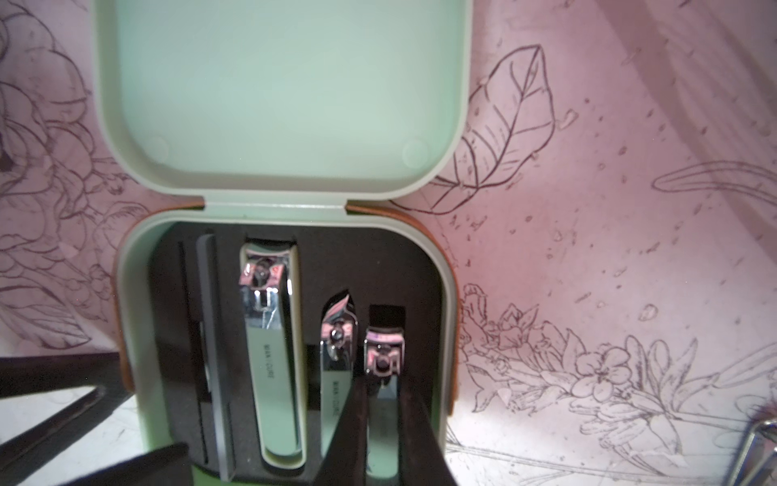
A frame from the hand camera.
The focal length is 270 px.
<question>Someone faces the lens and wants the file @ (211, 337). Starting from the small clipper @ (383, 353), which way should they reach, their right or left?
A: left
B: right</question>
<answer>B</answer>
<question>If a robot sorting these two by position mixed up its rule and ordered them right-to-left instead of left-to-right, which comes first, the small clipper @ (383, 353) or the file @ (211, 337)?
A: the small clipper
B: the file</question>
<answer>A</answer>
